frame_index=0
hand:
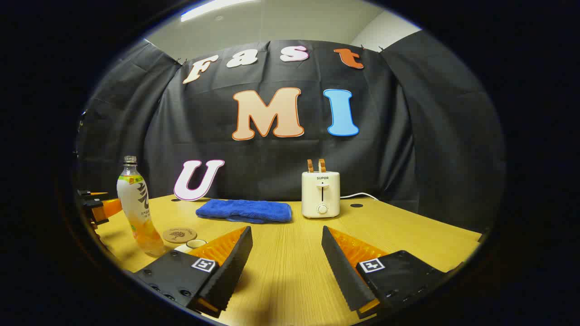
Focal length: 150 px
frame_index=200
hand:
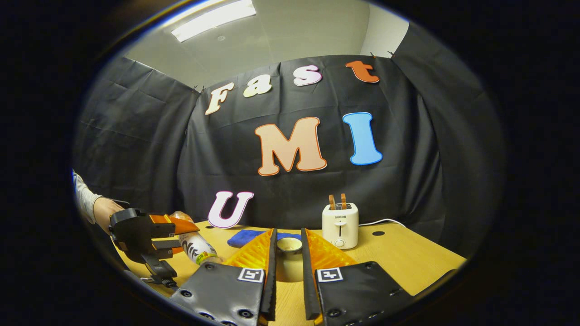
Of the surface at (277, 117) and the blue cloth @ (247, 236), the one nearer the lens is the blue cloth @ (247, 236).
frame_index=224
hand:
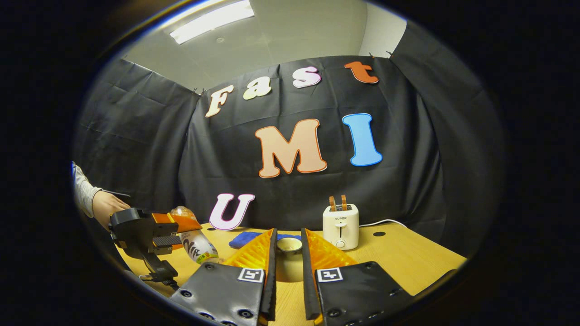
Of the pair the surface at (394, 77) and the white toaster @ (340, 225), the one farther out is the surface at (394, 77).
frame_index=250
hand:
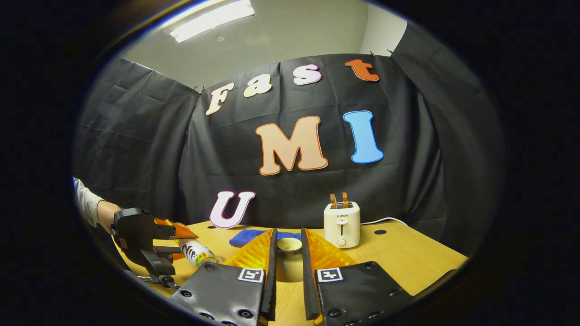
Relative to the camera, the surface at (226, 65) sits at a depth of 123.1 centimeters.
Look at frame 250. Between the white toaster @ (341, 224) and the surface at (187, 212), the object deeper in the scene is the surface at (187, 212).
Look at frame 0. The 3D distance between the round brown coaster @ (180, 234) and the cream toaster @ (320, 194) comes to 42.1 centimeters.
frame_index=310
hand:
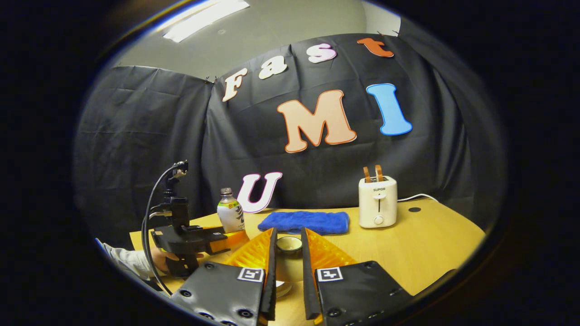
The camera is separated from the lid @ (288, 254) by 10.7 centimeters.
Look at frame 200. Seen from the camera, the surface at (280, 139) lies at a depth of 80.6 centimeters.
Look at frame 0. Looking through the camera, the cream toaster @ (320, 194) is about 43.4 centimeters away.
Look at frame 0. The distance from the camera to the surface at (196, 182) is 71.6 centimeters.
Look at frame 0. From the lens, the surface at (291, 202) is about 67.5 centimeters away.
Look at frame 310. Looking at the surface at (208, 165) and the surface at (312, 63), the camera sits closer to the surface at (312, 63).
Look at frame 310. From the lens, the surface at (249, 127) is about 92.6 centimeters away.
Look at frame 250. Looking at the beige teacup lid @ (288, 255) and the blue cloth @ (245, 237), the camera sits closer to the beige teacup lid.
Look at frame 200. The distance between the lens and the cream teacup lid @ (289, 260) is 9.9 centimeters.
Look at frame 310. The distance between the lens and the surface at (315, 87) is 71.5 centimeters.
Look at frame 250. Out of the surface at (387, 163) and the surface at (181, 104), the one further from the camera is the surface at (181, 104).
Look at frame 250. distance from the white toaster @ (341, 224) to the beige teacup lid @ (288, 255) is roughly 36.0 centimeters
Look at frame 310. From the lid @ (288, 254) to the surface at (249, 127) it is 94.8 centimeters.
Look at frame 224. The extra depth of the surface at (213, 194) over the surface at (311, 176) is 17.8 centimeters.
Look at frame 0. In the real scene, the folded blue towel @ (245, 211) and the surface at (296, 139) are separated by 45.3 centimeters, point to point.
